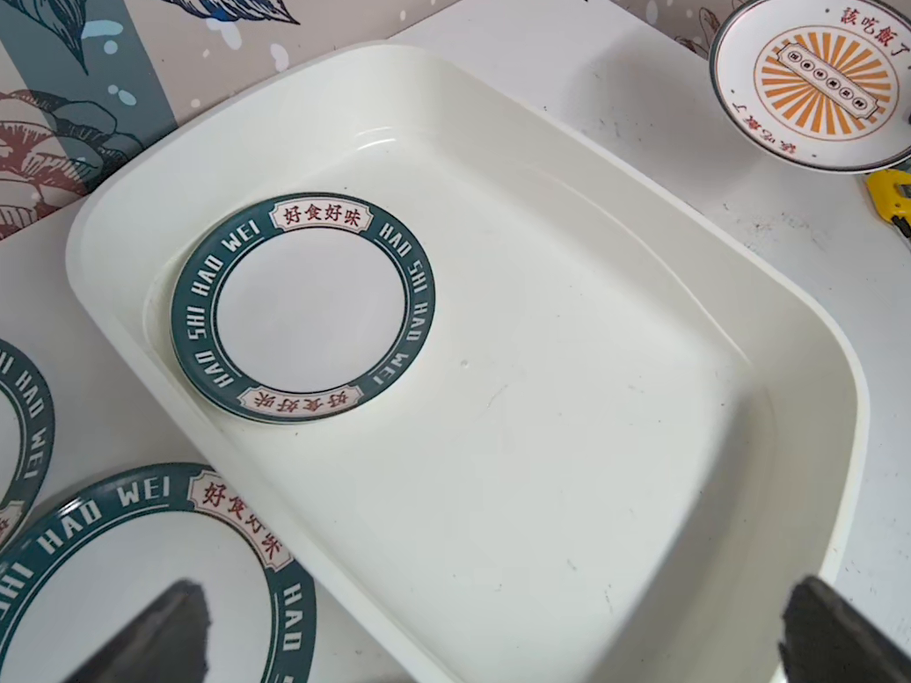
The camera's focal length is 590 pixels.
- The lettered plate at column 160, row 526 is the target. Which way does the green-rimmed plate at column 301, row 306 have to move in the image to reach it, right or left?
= left
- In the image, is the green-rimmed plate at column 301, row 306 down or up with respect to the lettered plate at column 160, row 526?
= up
